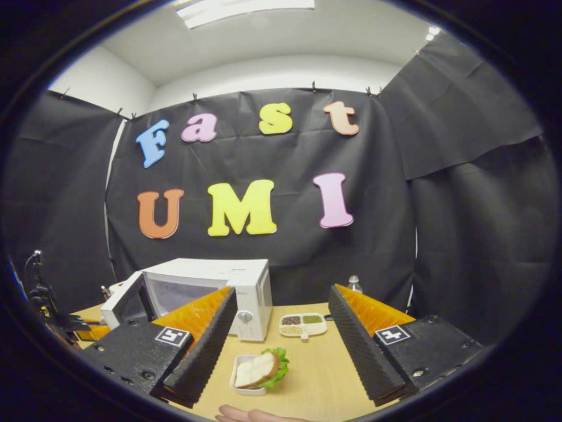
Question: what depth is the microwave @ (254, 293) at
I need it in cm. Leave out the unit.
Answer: 44.9

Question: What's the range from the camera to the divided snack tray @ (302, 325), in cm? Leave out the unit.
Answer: 52.6

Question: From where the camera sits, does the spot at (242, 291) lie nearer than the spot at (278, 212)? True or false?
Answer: True

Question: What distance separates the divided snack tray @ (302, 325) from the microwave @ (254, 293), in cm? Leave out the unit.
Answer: 25.5

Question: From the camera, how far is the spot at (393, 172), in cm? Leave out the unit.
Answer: 85.7

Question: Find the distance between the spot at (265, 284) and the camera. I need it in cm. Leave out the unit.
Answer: 59.7

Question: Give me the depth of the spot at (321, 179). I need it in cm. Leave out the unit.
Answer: 88.7

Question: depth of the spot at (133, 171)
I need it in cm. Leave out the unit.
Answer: 88.9

